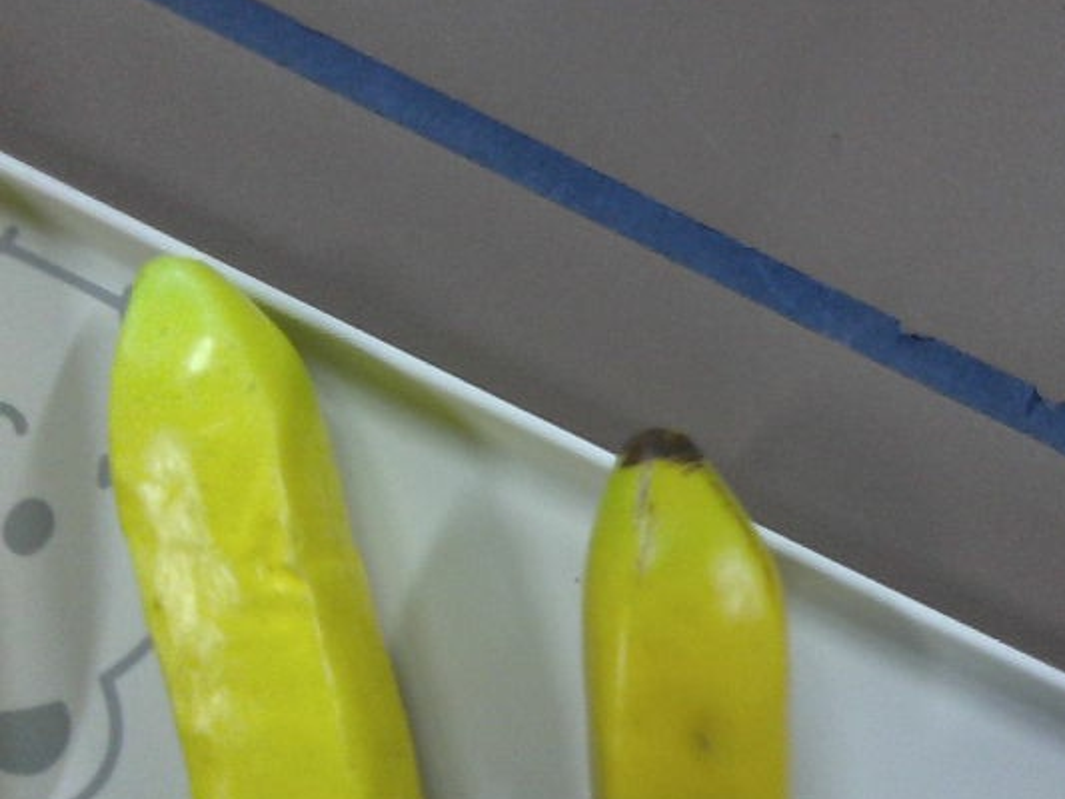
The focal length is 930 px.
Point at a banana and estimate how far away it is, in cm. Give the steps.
Position in the image: (682, 596)
Edges: (586, 644), (786, 642)
Apparent span = sqrt((786 - 586)^2 + (644 - 642)^2) = 200 px
Physical span: about 2.8 cm
Distance from the camera = focal length * physical span / apparent span = 930 * 2.8 / 200 = 13.0 cm
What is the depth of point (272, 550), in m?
0.14
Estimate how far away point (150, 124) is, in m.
0.18
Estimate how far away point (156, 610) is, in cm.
14.2
